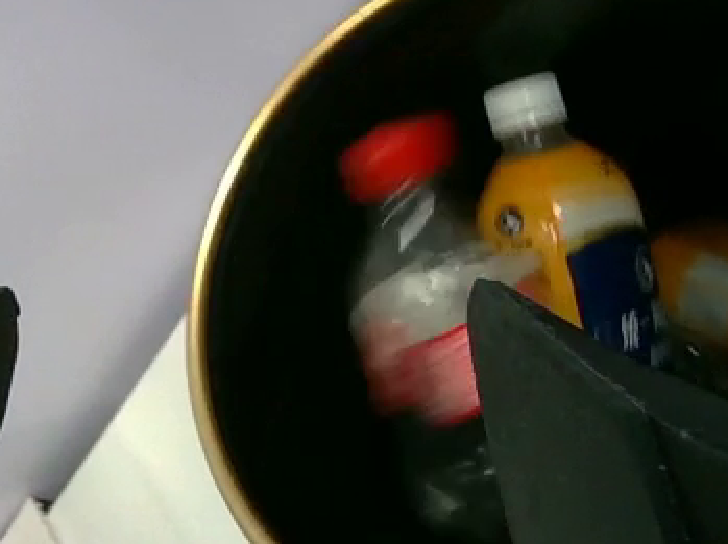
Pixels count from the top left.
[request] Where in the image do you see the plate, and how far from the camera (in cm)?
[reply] Not in frame.
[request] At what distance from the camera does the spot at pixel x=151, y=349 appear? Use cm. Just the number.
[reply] 71.8
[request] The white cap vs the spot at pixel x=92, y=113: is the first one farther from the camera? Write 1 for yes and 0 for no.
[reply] 0
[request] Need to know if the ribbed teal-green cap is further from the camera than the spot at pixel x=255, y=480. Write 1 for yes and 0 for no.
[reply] Not visible.
